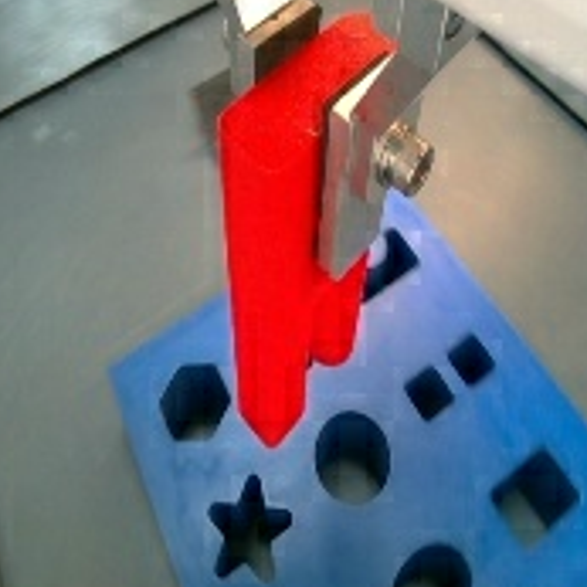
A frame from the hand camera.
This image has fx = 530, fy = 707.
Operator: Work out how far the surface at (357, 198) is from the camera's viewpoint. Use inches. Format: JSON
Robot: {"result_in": 4.8}
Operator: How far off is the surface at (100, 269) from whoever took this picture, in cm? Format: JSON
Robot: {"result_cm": 43.2}
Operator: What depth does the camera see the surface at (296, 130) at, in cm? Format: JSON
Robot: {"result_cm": 11.9}
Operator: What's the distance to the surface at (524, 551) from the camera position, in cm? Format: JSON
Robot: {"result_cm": 27.4}
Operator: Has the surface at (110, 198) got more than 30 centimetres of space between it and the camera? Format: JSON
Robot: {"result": true}
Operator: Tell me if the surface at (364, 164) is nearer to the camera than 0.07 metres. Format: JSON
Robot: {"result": false}
